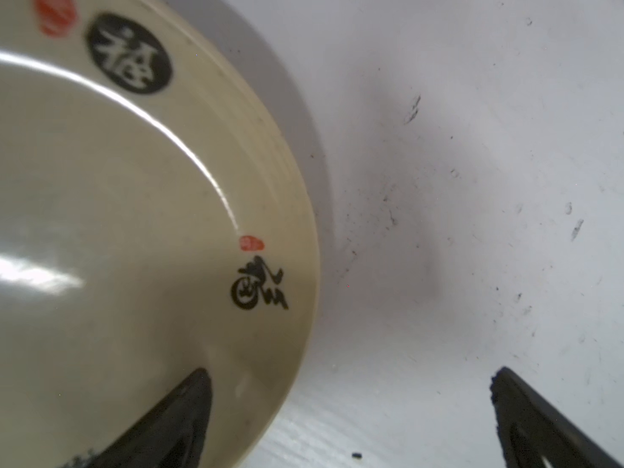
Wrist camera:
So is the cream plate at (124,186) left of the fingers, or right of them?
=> left
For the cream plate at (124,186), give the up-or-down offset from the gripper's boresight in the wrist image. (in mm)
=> up by 57 mm
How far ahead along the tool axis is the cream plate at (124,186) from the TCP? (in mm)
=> roughly 21 mm
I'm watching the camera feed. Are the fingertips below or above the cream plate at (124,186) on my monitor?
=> below
